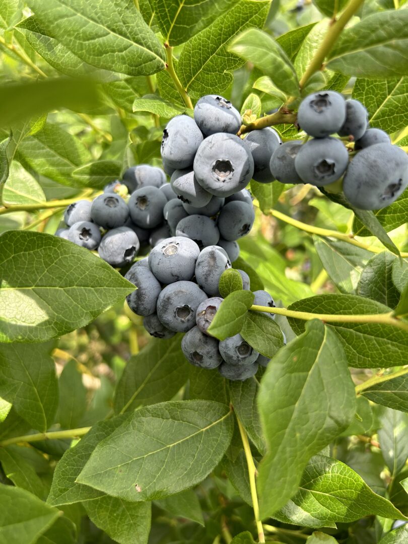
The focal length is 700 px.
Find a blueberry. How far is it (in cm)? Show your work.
Location: (223, 164)
Endpoints: (222, 132), (224, 196)
Size in the image = √((224 - 222)² + (196 - 132)²) = 64 px
True size ≈ 1.7 cm
Distance = focal length · true size / size in the image = 700 · 1.7 / 64 = 18.6 cm
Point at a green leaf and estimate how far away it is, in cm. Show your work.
Location: (301, 409)
Endpoints: (266, 516), (326, 328)
Size in the image = √((326 - 266)² + (516 - 328)²) = 197 px
True size ≈ 4.6 cm
Distance = focal length · true size / size in the image = 700 · 4.6 / 197 = 16.3 cm
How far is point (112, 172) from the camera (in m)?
0.259
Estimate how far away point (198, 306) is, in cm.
20.2
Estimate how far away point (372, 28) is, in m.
0.165
